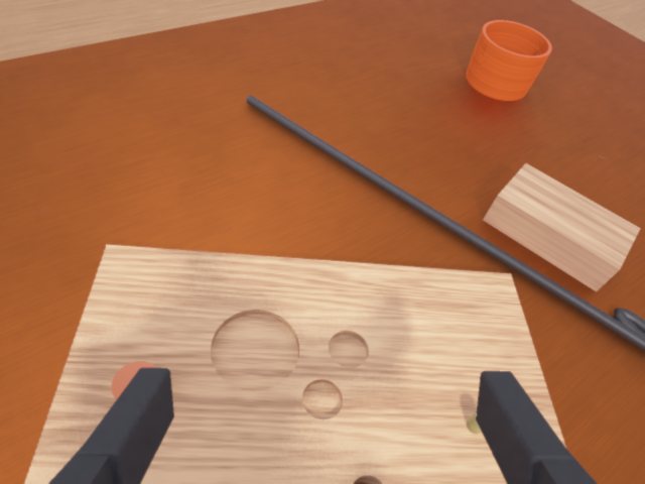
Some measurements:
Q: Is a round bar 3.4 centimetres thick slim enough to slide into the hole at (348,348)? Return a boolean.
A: False
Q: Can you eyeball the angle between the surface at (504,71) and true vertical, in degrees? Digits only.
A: 2
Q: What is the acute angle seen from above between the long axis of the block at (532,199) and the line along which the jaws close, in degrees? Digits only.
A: 39
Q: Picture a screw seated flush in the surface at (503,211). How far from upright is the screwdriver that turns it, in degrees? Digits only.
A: 90
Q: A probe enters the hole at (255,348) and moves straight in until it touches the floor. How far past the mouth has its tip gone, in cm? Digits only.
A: 0.5
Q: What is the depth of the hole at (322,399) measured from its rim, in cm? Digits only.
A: 0.4
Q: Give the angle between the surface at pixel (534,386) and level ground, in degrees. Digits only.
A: 0
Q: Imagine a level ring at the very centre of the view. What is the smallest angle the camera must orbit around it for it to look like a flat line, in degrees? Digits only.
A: 50
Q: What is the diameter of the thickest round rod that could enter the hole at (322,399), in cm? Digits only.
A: 1.8
